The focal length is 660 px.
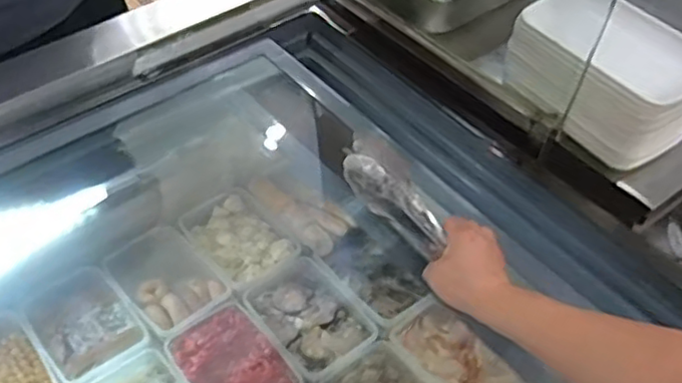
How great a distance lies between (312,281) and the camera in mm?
1000

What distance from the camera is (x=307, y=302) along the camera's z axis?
0.991m

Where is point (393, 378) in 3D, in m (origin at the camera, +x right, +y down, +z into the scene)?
(0.071, 0.259, 0.909)

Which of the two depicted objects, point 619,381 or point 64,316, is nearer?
point 619,381

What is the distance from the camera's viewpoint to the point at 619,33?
866 mm

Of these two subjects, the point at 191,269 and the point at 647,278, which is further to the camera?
the point at 191,269

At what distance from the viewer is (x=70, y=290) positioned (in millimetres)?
963

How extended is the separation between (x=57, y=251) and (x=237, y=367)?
333mm

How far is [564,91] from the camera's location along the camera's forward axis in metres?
0.834

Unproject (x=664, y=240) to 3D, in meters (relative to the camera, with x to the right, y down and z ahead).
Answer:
(0.700, 0.110, 1.508)

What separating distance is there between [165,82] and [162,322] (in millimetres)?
342

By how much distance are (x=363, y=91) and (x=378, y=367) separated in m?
0.404

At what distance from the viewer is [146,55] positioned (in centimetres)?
92.1

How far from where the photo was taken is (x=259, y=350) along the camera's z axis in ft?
2.911

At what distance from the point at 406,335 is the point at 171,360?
0.335m

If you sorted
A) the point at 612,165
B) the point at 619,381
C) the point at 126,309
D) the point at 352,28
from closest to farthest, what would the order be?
1. the point at 619,381
2. the point at 612,165
3. the point at 126,309
4. the point at 352,28

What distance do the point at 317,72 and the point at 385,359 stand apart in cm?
43.9

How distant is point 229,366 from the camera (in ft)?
2.825

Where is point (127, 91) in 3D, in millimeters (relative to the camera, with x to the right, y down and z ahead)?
(-302, -140, 924)

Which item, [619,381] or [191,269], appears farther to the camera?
[191,269]

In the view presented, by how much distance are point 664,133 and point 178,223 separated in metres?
0.682

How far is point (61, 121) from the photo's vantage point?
89.1 centimetres

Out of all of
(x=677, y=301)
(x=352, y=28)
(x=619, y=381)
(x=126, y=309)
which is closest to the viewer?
(x=619, y=381)
